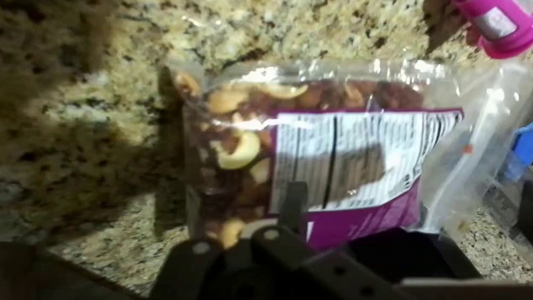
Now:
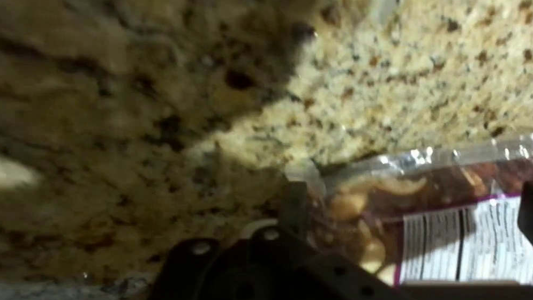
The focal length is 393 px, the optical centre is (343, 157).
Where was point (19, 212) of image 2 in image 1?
out of view
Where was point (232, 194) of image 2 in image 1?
[109, 83]
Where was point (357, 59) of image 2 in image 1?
out of view
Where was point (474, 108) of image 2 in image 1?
[354, 12]
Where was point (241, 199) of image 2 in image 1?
[120, 90]
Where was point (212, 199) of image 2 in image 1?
[87, 87]
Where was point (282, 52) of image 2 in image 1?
out of view
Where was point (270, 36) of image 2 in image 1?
out of view
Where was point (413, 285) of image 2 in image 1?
on the gripper
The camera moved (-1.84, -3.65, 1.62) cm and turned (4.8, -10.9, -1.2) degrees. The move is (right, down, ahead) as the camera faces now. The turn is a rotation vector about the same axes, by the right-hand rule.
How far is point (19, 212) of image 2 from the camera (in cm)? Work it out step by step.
Match in image 1: out of view, so can't triangulate
Depth by eye: about 14.3 cm
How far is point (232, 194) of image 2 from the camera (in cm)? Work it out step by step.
Match in image 1: (109, 83)
Lens distortion: small
Corrected for the turn = (109, 83) rotated by (-4.8, 10.9, 1.2) degrees = (204, 118)
Disparity in y = 118 - 194 = -76 px
Pixels from centre = 118 - 157 = -39 px
Depth = (focal length * move down - pixels from centre * move ahead) / disparity = (393 * (-3.65) - (-39) * 1.62) / (-76) = (-1434.45 - (-63.18)) / (-76) = -1371.27 / (-76) = 18.0 cm
